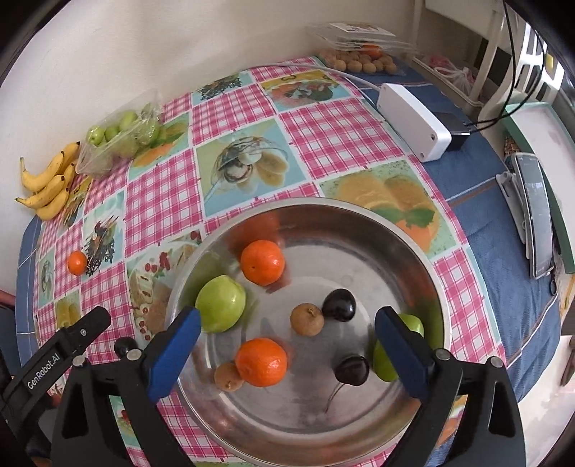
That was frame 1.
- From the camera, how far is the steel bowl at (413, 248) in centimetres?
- 15.4 centimetres.
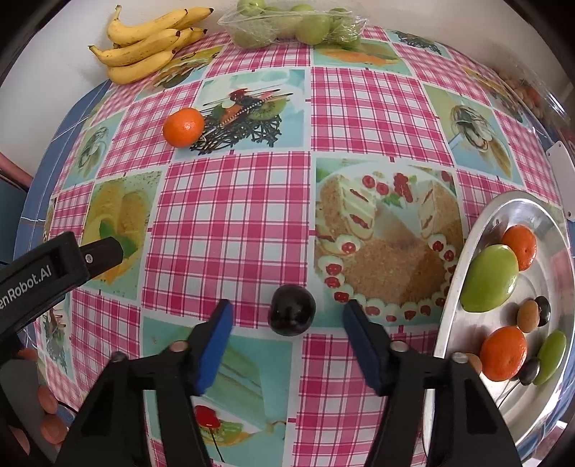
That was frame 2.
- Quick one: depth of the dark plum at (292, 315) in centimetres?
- 10.6 centimetres.
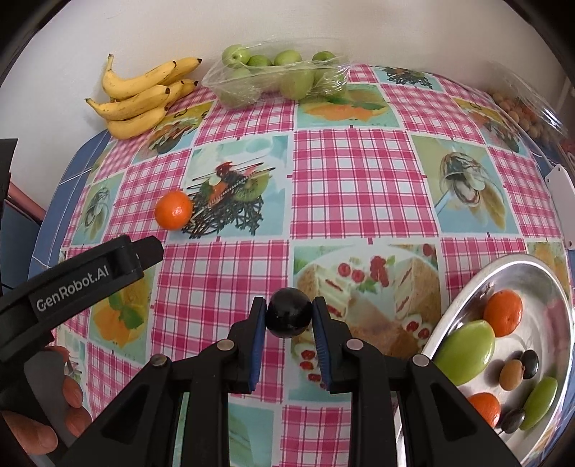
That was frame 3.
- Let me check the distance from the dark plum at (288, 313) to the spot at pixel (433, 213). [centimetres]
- 14.7 centimetres.
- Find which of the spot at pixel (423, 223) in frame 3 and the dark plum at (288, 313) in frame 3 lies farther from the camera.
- The spot at pixel (423, 223) in frame 3.
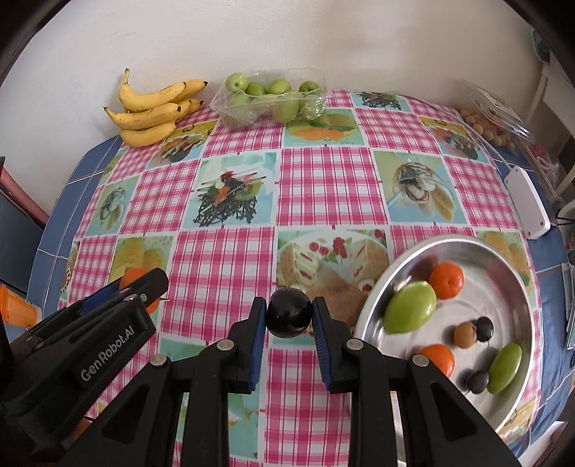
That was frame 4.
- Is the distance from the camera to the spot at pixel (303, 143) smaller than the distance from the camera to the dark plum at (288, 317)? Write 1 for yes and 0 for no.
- 0
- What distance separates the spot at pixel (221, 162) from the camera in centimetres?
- 28.8 centimetres.
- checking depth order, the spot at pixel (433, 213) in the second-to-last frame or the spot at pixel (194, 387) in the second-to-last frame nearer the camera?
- The spot at pixel (194, 387) in the second-to-last frame.
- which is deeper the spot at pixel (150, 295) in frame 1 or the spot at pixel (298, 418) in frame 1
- The spot at pixel (150, 295) in frame 1.
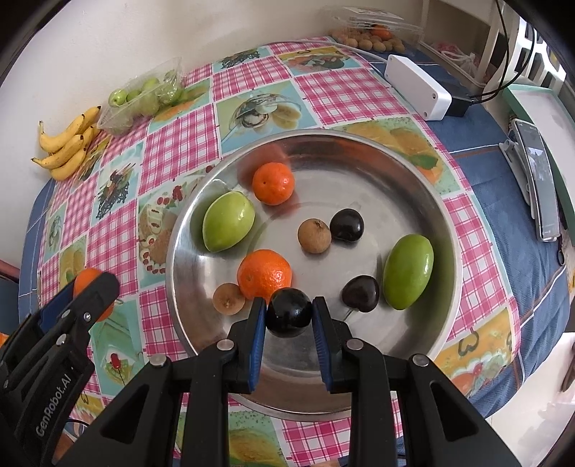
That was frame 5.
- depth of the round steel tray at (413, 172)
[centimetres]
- 15.3 centimetres.
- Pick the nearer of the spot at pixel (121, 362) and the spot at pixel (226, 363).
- The spot at pixel (226, 363).
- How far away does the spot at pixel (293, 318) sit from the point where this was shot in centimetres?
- 10.6 centimetres.
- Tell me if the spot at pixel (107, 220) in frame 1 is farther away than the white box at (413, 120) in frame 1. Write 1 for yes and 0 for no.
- 1
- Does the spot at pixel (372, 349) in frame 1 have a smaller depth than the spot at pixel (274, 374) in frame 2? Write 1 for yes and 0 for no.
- 0
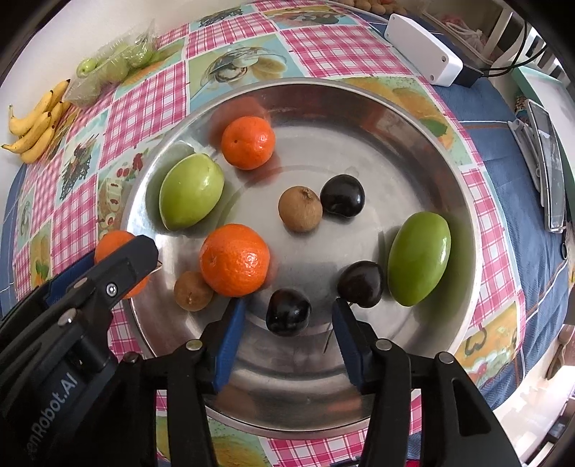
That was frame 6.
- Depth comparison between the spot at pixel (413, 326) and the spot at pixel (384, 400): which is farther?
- The spot at pixel (413, 326).
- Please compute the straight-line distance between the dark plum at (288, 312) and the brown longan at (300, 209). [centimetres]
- 5.6 centimetres.
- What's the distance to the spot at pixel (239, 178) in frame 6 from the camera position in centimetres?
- 14.9 centimetres.
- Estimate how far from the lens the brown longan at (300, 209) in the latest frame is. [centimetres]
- 12.0 centimetres.
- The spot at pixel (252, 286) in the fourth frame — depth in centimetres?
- 21.1 centimetres.
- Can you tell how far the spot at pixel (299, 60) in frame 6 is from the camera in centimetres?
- 16.7 centimetres.
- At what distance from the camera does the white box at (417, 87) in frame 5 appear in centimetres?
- 18.8 centimetres.
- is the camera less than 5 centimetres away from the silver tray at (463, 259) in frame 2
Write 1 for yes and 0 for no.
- 0
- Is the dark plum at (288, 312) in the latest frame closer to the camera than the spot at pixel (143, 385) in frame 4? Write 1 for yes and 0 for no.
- 0
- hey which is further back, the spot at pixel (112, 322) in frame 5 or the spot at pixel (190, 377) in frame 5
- The spot at pixel (112, 322) in frame 5.
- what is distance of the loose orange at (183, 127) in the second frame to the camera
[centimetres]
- 14.2 centimetres.
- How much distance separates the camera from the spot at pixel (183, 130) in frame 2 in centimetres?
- 14.4 centimetres.
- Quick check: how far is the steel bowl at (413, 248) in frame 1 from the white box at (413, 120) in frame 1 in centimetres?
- 16.2 centimetres.
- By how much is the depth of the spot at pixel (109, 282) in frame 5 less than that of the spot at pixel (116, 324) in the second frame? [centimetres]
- 3.5 centimetres.
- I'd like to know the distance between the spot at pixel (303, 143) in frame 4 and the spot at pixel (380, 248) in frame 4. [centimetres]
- 17.9 centimetres.
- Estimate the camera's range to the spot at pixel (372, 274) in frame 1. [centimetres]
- 18.1 centimetres.
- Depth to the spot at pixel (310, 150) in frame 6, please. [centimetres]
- 14.8 centimetres.
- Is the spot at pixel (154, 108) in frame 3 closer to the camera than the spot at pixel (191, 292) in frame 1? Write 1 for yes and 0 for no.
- 0
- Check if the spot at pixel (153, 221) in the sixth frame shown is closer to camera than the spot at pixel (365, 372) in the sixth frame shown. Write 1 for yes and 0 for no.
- 0
